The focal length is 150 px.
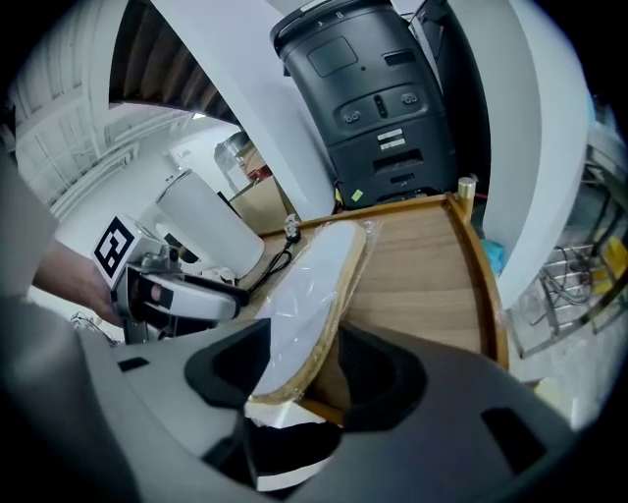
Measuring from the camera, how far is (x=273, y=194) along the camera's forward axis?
701 millimetres

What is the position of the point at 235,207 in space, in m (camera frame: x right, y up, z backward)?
(-0.449, 0.273, -0.874)

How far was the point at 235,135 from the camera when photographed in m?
1.391

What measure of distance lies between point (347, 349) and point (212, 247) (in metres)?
0.317

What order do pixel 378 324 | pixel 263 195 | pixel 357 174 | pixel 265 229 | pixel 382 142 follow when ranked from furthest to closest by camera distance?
pixel 265 229, pixel 263 195, pixel 357 174, pixel 382 142, pixel 378 324

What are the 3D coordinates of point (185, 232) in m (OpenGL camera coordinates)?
(-0.242, 0.037, -0.249)

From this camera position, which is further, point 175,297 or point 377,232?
point 377,232

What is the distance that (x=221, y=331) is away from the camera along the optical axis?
6.8cm

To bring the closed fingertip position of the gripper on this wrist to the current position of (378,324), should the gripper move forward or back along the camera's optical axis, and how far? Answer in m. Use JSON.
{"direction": "forward", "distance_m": 0.029}

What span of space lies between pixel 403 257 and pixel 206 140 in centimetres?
416.0

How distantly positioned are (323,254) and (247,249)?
0.776 ft

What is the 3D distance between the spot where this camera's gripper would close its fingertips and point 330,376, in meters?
0.075

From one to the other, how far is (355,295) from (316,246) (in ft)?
0.256

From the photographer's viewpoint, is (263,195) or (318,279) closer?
(318,279)

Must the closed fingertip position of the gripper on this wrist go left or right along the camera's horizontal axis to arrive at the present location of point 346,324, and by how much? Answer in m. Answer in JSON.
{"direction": "right", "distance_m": 0.031}

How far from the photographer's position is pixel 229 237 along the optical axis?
31.0cm

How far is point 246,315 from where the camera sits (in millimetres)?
246

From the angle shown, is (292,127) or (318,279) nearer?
(318,279)

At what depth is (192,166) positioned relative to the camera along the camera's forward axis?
2387 millimetres

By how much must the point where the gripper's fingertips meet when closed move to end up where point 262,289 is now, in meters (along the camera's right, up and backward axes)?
(-0.077, -0.021, -0.166)

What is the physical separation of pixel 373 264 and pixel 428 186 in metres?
0.625

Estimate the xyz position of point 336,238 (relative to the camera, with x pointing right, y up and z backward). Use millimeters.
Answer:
(37, 16, -184)

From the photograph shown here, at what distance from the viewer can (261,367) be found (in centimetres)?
8.1

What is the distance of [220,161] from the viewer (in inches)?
61.58

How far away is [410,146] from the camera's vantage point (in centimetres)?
43.8

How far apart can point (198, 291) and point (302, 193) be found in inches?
24.86

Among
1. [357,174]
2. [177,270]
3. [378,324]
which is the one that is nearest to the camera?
[378,324]
